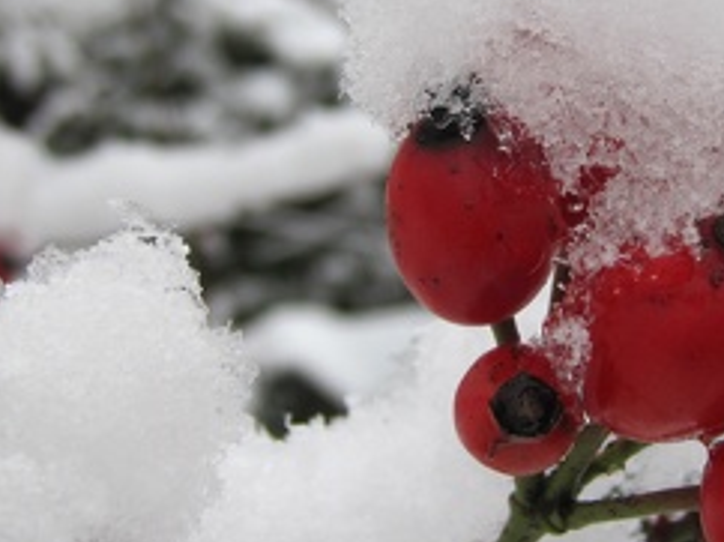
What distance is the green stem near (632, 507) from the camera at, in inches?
5.2 in
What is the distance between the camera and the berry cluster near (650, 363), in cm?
12.3 cm
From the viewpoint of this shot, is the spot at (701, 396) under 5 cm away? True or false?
false
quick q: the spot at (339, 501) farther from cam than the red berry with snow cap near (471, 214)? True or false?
true
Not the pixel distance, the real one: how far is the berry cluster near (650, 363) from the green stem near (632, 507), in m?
0.014 m
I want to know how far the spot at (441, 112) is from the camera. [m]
0.127 m
